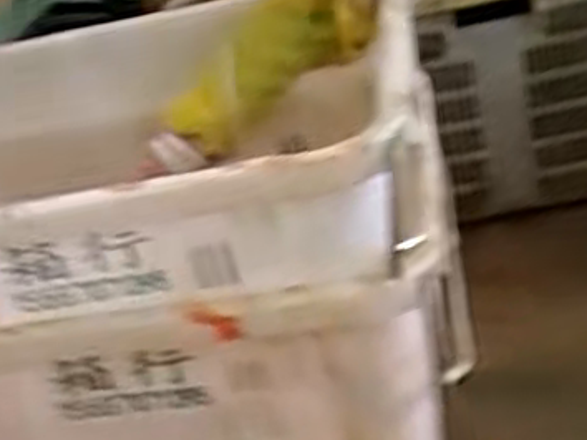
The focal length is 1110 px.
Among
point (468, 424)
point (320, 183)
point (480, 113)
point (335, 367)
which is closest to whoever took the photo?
point (320, 183)

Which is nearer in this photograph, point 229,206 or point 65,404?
point 229,206

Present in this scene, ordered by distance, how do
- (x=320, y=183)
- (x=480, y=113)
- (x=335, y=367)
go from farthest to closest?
(x=480, y=113) → (x=335, y=367) → (x=320, y=183)

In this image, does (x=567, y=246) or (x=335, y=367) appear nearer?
(x=335, y=367)

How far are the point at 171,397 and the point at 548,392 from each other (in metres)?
0.473

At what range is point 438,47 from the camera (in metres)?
1.313

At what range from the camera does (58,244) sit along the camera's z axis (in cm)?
74.7

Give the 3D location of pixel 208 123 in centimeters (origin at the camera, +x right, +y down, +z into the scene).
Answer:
(-8.0, -9.0, 103.1)

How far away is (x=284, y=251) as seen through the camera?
0.734 metres

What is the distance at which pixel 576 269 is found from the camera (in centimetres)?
132.2

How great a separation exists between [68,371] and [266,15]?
0.379m

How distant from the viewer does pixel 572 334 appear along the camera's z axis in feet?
3.961

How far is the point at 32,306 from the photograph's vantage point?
791 mm

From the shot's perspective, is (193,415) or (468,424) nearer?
(193,415)

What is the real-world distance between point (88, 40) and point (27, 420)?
412mm

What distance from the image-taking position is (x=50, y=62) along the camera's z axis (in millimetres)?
1093

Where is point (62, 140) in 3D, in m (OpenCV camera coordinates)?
(-0.236, -0.081, 1.121)

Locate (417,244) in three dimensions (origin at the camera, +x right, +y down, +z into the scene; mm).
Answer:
(83, 17, 754)

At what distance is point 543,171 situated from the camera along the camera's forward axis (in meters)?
1.378

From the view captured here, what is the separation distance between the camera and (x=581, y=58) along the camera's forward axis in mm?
1318

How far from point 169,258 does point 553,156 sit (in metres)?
0.733

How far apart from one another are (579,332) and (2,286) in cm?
67.2

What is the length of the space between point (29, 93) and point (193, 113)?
7.79 inches
